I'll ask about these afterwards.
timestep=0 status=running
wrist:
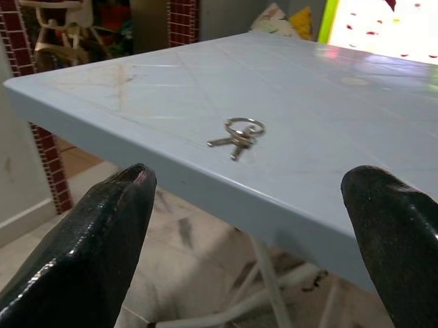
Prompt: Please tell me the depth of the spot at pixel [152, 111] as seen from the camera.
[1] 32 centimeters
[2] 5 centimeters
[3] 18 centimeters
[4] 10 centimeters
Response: 1

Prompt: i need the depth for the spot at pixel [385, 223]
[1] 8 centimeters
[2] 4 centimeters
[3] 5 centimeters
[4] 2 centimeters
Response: 1

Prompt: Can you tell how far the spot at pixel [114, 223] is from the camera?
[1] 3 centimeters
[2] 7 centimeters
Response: 2

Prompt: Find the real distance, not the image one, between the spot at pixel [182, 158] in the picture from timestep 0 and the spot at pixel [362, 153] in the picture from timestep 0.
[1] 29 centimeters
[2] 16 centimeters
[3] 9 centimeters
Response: 2

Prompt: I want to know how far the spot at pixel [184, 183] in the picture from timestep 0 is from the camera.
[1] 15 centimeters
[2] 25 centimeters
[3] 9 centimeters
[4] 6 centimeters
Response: 2

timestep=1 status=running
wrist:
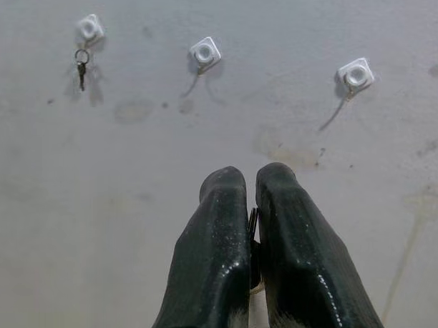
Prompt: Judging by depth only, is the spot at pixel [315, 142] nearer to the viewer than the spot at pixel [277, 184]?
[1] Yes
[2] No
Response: 2

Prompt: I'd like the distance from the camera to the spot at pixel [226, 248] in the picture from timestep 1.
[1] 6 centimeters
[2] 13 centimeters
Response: 1

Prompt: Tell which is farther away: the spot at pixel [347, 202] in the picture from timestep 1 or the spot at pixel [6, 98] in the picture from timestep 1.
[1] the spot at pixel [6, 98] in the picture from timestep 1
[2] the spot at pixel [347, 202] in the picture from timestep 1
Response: 1

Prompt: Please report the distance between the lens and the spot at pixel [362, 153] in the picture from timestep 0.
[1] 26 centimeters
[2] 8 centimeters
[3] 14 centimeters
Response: 1

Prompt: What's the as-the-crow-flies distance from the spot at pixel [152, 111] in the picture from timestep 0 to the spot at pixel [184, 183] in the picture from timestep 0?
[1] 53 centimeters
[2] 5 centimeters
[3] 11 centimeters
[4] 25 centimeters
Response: 3

